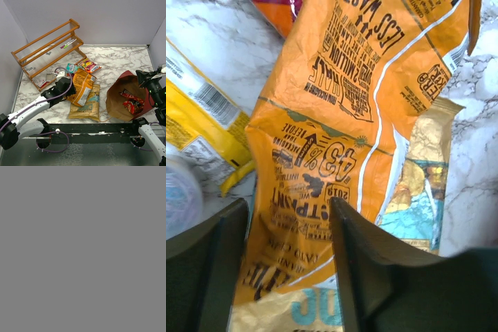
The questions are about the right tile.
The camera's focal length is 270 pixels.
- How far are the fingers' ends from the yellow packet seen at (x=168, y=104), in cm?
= 10.7
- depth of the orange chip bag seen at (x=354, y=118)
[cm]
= 17.5
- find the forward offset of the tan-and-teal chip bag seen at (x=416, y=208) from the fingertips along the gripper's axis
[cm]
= 5.8
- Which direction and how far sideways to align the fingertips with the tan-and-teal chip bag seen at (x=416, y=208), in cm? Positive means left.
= -12.1
